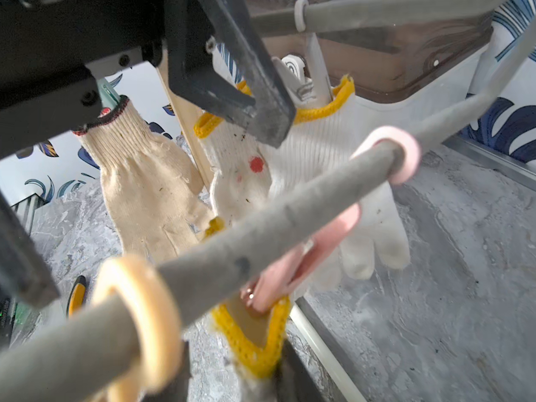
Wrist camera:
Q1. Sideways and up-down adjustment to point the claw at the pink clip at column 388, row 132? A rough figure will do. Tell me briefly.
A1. Just 4 cm to the right and 7 cm up.

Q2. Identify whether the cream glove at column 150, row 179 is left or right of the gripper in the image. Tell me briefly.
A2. The cream glove at column 150, row 179? left.

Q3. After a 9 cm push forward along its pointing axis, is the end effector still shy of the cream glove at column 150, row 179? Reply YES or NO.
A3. YES

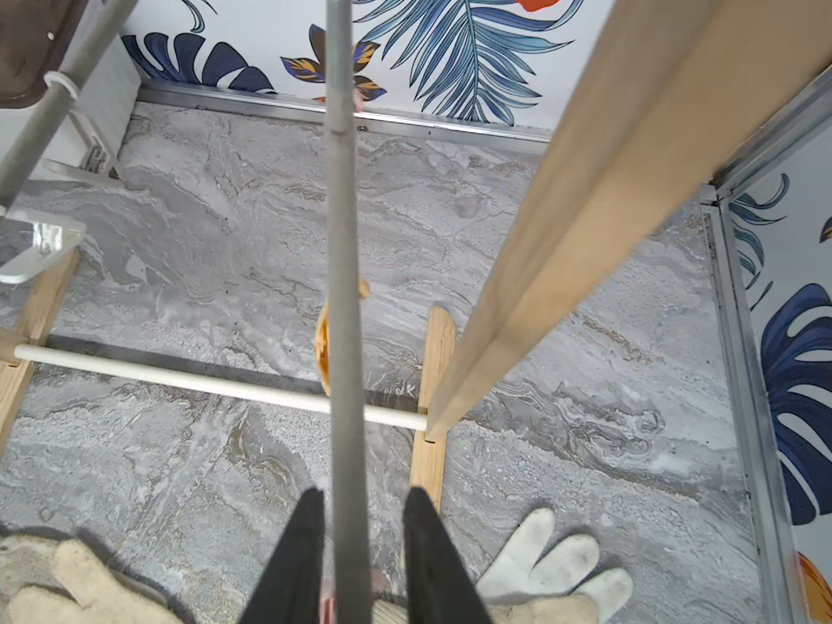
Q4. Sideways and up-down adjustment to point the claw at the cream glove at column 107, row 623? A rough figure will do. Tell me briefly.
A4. Just 22 cm to the left and 31 cm down.

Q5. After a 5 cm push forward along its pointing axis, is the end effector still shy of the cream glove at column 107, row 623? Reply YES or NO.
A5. YES

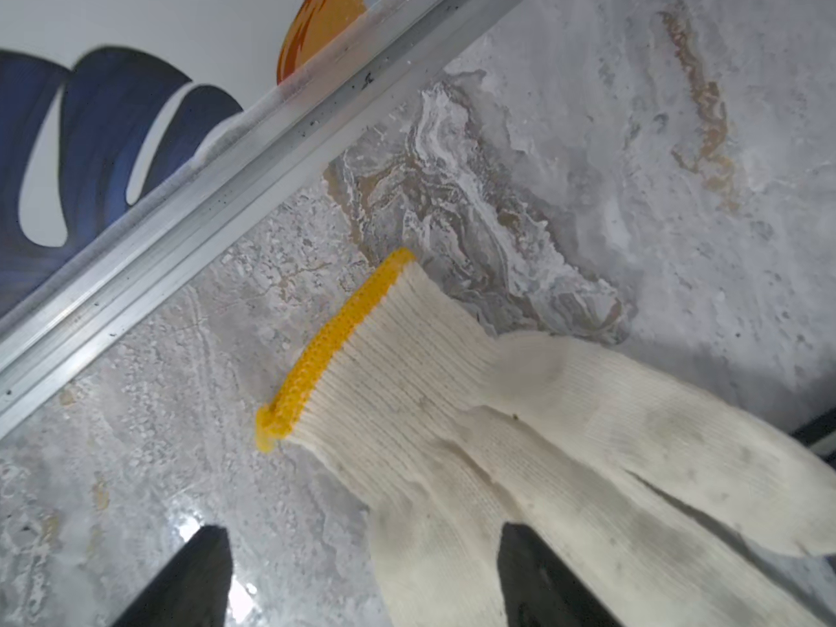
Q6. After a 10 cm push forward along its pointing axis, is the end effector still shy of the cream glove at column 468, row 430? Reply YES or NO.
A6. NO

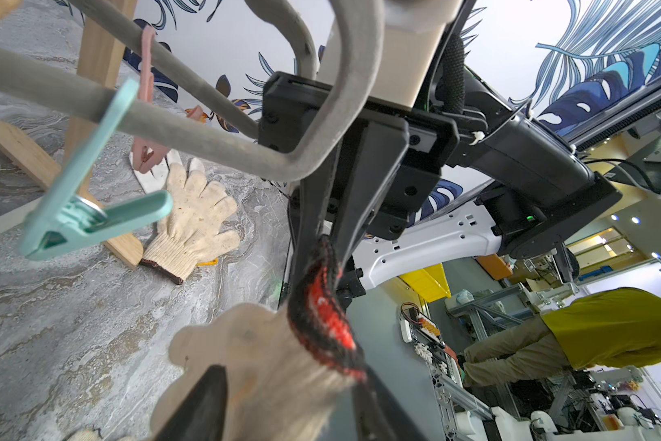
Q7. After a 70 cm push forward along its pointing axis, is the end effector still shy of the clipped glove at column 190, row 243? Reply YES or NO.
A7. NO

